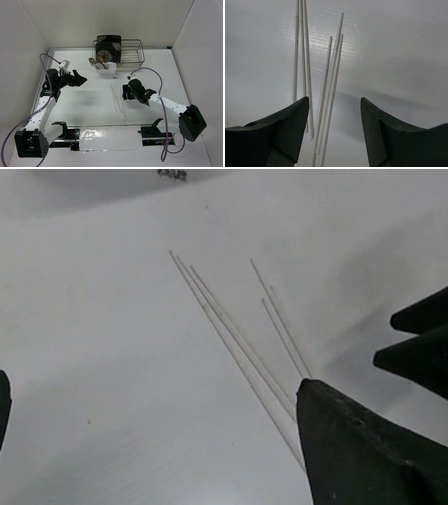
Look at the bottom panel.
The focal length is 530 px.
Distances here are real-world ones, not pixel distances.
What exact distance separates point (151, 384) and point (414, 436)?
0.29 m

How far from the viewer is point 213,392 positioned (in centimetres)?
40.8

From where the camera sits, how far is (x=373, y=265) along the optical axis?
568mm

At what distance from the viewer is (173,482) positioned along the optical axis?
369 millimetres

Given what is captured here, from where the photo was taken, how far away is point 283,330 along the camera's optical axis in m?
0.47

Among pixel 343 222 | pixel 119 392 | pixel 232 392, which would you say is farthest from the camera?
pixel 343 222

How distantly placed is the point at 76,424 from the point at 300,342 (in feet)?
0.72

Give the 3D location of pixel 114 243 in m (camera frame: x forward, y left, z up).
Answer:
(0.386, 0.082, 0.069)

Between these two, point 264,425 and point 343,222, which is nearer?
point 264,425

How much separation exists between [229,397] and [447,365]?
157 mm

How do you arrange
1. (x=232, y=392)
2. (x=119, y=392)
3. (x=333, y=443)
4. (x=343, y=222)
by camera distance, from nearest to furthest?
(x=333, y=443) → (x=119, y=392) → (x=232, y=392) → (x=343, y=222)

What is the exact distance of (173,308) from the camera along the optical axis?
404mm

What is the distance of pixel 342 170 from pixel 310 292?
0.533ft

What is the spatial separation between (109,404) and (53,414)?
0.04 meters

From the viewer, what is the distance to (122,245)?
1.277ft

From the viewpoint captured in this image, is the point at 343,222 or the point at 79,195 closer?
the point at 79,195

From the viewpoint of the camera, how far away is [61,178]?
14.63 inches

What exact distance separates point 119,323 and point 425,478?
0.31 meters

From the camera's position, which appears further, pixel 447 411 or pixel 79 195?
pixel 447 411

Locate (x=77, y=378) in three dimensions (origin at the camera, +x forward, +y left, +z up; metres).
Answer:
(0.344, 0.097, -0.028)

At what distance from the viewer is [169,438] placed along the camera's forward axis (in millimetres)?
376

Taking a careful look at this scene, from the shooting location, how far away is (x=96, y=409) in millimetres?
347

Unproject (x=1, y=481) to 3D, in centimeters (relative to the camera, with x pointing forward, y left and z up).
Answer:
(30.1, 13.1, -8.5)
